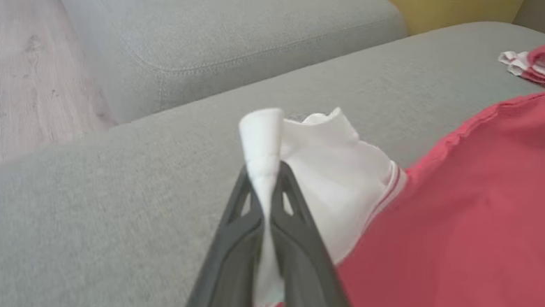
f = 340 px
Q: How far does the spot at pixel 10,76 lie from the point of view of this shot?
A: 102.5 centimeters
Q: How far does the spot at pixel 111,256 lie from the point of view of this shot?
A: 21.6 centimeters
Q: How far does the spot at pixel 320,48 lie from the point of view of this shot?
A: 57.7 centimeters
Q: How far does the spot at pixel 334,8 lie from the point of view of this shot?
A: 61.7 centimeters
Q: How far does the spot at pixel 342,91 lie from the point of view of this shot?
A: 37.1 centimeters
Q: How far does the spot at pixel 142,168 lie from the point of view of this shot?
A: 27.6 centimeters
